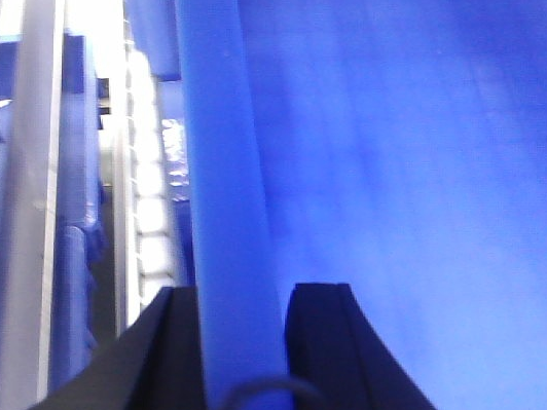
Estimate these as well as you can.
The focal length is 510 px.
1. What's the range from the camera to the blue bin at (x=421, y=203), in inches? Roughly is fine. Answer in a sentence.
Along the camera's viewing axis, the blue bin at (x=421, y=203) is 11in out.
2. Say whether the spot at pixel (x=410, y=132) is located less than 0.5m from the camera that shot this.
Yes
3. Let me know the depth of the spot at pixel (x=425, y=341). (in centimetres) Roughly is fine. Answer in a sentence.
The distance from the camera to the spot at pixel (x=425, y=341) is 27cm.
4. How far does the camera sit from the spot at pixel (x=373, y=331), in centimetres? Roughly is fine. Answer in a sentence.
The spot at pixel (x=373, y=331) appears at a camera distance of 9cm.
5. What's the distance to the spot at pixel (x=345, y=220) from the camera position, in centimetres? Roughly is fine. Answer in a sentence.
The spot at pixel (x=345, y=220) lies at roughly 28cm from the camera.
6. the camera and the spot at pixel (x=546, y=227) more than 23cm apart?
Yes
